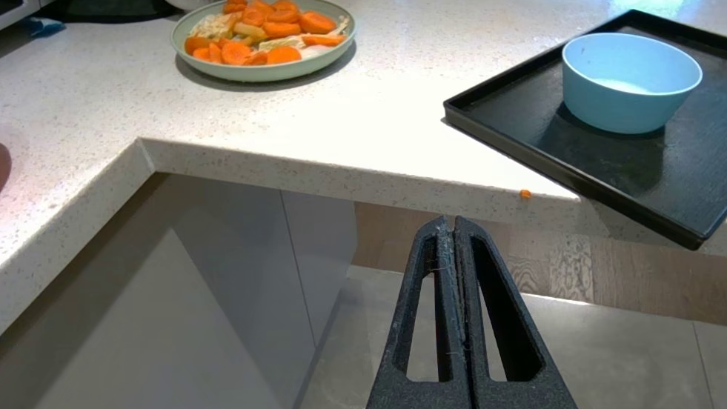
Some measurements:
How far into the scene is the pale blue dish near (631,75), counting from the camera?
Answer:
47.2 centimeters
Does the pale blue dish near (631,75) fit in 20 centimeters of space side to side?
Answer:
yes
